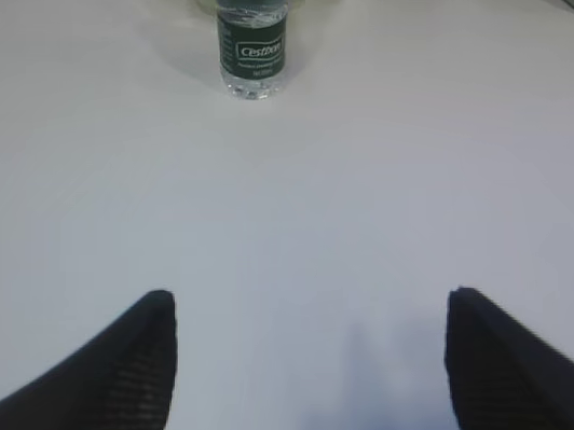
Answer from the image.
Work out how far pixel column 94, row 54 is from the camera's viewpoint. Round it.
20 inches

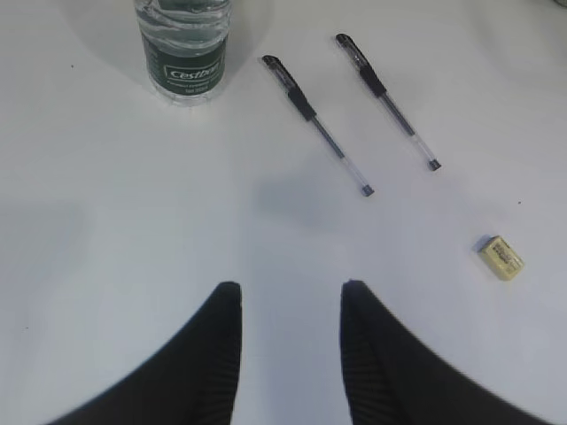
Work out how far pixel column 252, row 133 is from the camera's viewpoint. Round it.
14 inches

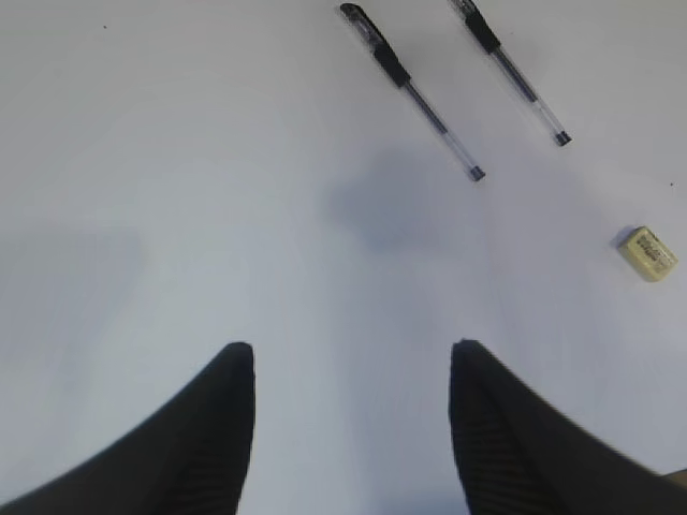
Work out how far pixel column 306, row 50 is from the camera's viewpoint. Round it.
14 inches

